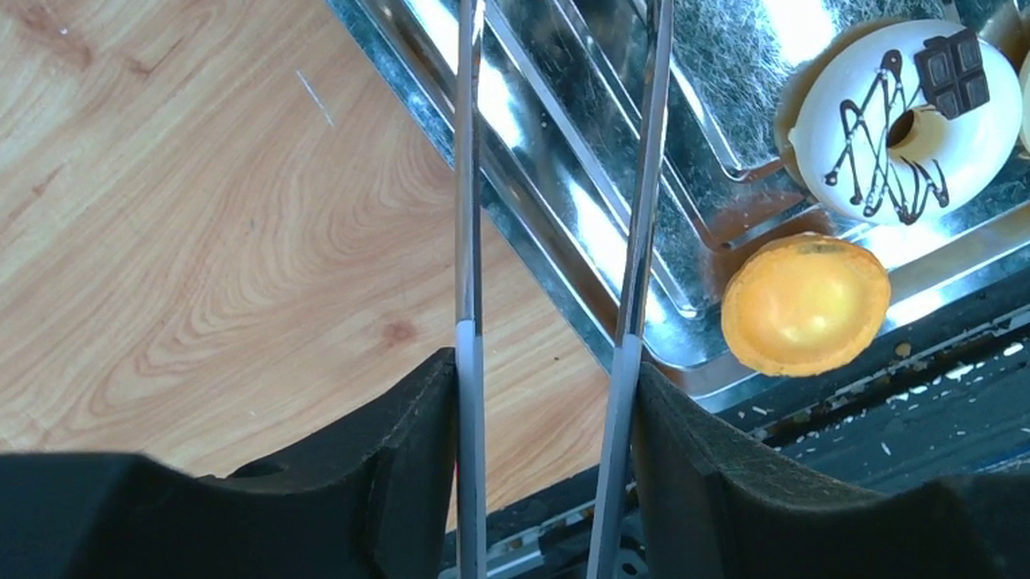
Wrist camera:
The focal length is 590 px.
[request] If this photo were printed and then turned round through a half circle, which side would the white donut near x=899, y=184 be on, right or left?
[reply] left
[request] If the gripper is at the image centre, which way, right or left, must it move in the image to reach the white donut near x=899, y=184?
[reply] right
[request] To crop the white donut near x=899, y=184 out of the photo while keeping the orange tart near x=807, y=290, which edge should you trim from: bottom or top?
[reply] top
